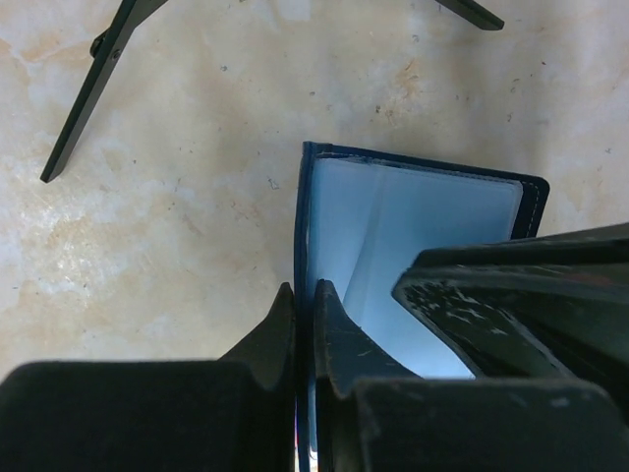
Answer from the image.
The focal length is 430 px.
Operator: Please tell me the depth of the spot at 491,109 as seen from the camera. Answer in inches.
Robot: Roughly 7.3 inches.
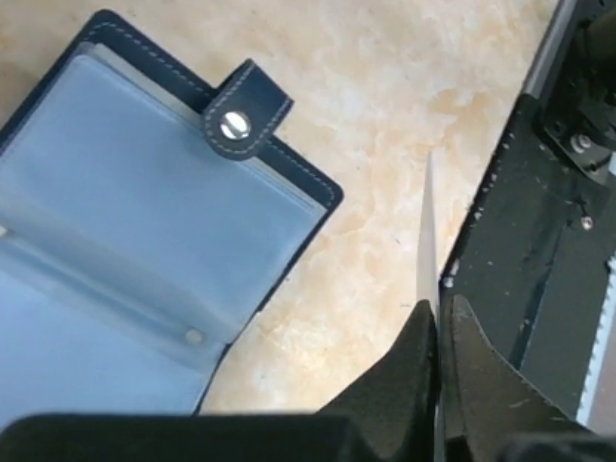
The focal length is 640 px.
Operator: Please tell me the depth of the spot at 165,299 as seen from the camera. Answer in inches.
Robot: Roughly 9.4 inches.
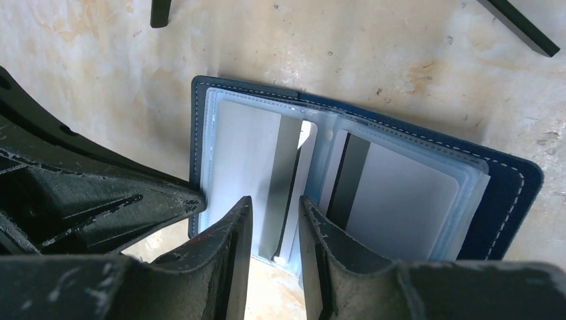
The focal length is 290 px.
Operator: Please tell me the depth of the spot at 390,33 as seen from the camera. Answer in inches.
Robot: Roughly 4.6 inches.
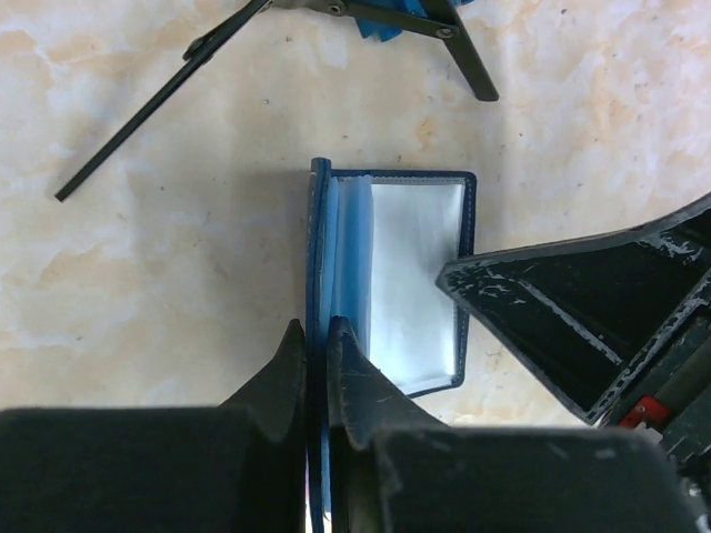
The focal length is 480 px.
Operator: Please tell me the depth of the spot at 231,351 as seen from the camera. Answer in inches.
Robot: Roughly 7.3 inches.
